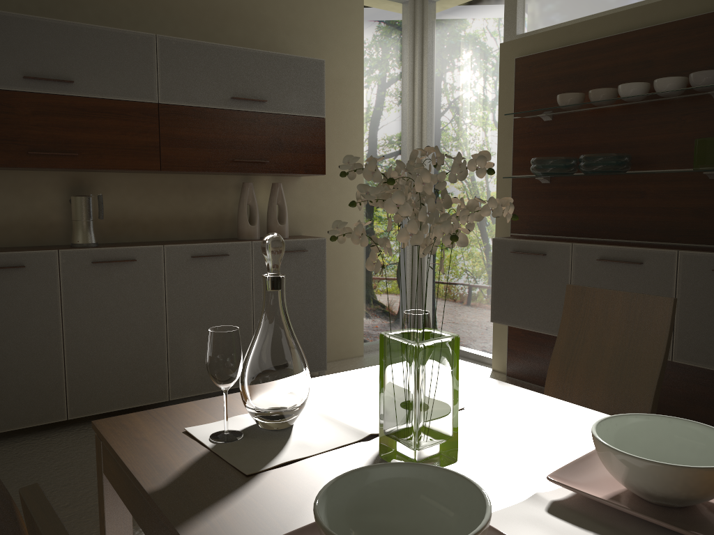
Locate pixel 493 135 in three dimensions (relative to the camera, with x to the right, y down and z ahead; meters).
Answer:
(1.03, -1.00, 4.68)

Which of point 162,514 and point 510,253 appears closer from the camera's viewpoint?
point 162,514

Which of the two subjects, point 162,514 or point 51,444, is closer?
point 162,514

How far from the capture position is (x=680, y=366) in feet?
11.3

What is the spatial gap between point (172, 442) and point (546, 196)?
3.38m

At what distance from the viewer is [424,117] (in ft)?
17.2

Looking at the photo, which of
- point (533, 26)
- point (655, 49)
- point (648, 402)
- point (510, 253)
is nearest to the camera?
point (648, 402)

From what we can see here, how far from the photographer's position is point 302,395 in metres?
1.33

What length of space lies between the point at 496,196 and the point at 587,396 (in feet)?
9.29

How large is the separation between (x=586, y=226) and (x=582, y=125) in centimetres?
63

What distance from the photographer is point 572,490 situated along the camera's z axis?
1003mm

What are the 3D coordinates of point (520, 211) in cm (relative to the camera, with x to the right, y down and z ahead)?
(114, -39, 431)

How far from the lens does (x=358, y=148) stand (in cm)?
489

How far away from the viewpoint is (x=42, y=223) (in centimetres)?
364

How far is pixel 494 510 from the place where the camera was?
101 centimetres

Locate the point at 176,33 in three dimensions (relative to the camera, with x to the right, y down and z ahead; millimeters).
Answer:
(-1166, -1508, 3986)

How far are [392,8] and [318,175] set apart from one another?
63.0 inches

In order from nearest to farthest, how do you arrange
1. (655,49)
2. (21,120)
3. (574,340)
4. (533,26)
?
(574,340), (21,120), (655,49), (533,26)

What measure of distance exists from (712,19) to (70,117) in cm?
344

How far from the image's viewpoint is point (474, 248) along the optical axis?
16.1 feet

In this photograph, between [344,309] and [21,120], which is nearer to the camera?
[21,120]

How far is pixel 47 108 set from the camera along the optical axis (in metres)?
3.30

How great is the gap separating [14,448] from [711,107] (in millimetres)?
4050
